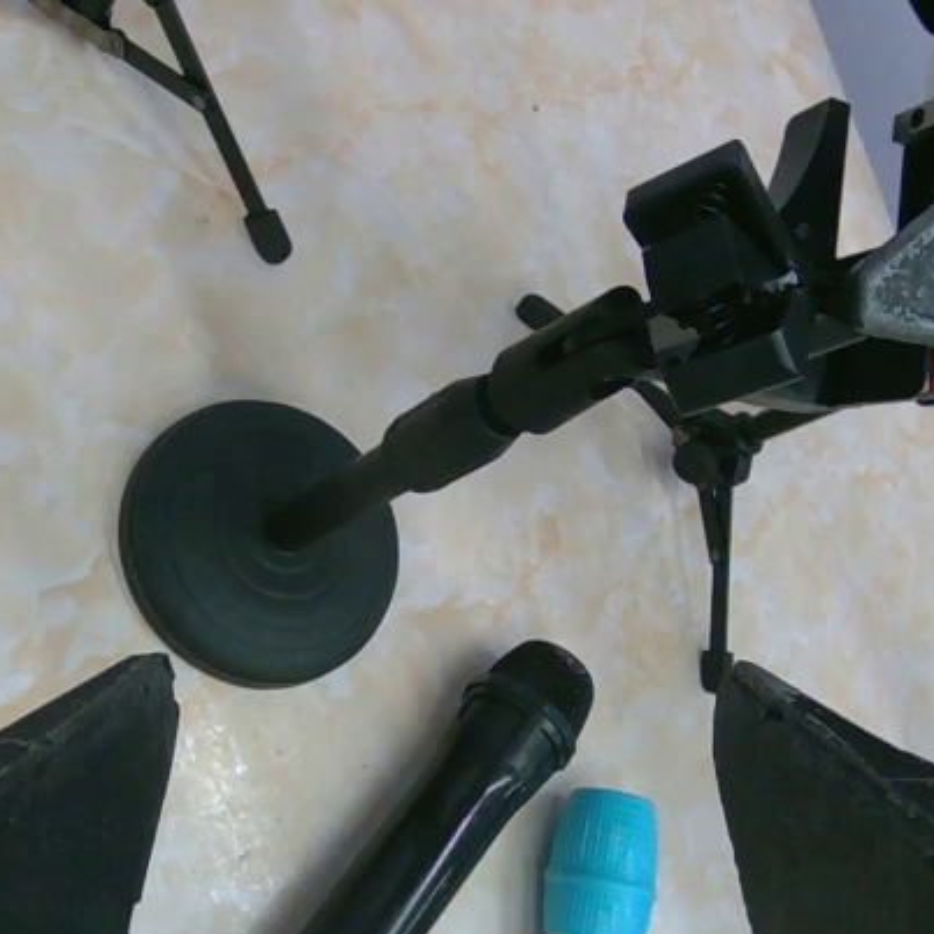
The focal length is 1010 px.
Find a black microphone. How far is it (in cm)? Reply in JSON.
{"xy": [523, 707], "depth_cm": 38.5}
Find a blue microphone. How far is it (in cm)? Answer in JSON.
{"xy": [600, 884], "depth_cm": 39.2}
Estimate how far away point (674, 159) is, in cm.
59.8
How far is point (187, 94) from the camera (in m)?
0.392
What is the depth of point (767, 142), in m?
0.662
